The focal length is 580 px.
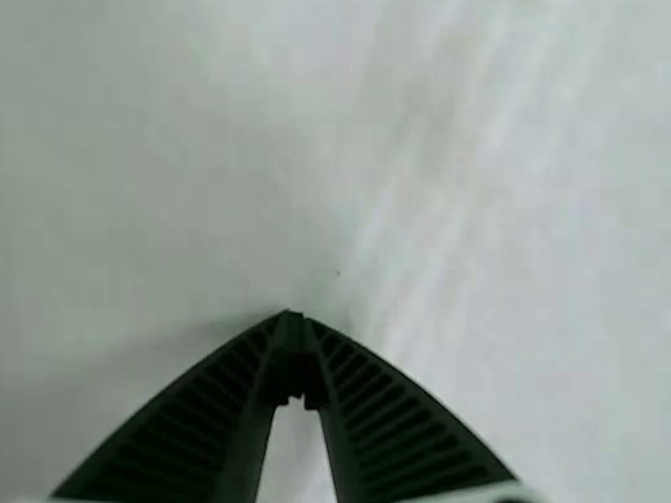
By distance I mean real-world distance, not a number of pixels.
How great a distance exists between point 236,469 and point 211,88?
7.3cm

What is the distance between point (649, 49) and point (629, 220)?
0.033 meters

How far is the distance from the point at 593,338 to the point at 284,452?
7.0 cm

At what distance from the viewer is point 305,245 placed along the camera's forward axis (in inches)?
4.75

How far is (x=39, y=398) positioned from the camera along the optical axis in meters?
0.130

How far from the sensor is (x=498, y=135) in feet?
0.377

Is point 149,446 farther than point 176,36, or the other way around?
point 176,36

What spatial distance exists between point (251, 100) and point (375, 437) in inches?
2.72

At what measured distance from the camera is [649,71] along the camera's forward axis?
11.1cm

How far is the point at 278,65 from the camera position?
4.53 inches

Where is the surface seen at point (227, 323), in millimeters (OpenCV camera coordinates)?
(-23, 15, 125)

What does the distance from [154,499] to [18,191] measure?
3.00 inches

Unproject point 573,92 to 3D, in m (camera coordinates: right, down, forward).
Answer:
(0.046, -0.031, 0.113)

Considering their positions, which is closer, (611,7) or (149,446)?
(149,446)

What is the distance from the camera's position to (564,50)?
0.112 metres

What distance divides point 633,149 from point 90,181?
110 millimetres

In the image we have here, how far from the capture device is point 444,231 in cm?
11.9

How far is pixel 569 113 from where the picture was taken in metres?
0.113

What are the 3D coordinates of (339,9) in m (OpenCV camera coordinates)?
(0.001, -0.047, 0.113)

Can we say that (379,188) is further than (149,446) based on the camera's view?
Yes

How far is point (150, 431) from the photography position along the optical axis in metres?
0.090
